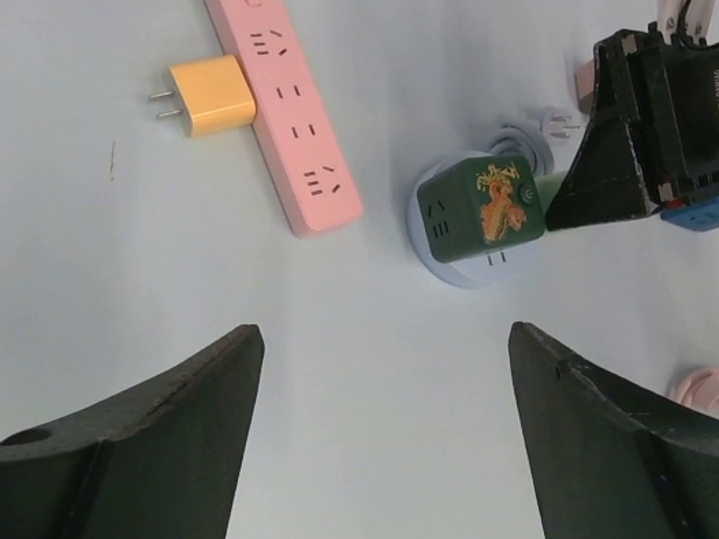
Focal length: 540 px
For the log: distance between the yellow plug near column 213, row 92 and the pink power strip near column 298, row 142?
Answer: 5.9 cm
What would you say the width of the dark green cube is?
Answer: 7.6 cm
Compute the depth of the yellow plug near column 213, row 92 in camera coordinates.
Answer: 32.5 cm
